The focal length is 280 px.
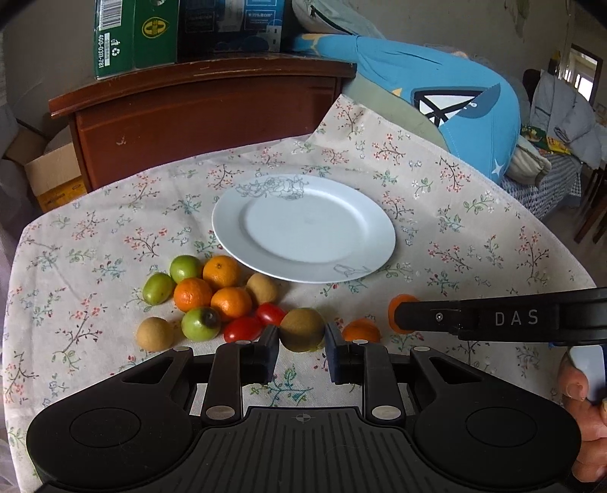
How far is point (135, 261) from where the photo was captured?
0.861 feet

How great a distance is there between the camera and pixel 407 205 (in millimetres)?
392

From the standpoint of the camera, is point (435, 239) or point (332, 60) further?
point (332, 60)

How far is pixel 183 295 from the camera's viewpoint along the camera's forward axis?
0.21 meters

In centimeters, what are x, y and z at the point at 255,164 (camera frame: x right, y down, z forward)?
(-7.5, -15.0, 41.3)

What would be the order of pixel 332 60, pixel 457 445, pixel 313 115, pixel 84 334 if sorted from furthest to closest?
1. pixel 313 115
2. pixel 332 60
3. pixel 84 334
4. pixel 457 445

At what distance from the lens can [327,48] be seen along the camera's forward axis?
1.490 ft

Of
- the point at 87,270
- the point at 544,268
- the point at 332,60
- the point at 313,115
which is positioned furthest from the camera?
the point at 313,115

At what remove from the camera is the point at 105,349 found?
0.19 meters

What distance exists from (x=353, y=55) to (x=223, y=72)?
0.825 feet

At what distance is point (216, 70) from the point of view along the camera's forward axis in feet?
1.03

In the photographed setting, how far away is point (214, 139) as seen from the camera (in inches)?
15.98

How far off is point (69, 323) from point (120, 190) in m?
0.22

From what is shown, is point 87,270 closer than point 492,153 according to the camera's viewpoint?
Yes

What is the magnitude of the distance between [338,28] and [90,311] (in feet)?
2.06

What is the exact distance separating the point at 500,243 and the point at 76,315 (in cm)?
51.5

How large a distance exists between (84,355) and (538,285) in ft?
1.72

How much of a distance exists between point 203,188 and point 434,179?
33.1cm

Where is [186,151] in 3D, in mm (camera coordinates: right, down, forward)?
(-185, -173, 391)

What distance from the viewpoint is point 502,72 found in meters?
1.07

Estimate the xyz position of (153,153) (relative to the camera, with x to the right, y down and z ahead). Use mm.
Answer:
(-226, -163, 360)

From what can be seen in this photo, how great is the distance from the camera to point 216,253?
0.935ft

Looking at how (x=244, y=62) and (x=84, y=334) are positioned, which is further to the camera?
(x=244, y=62)
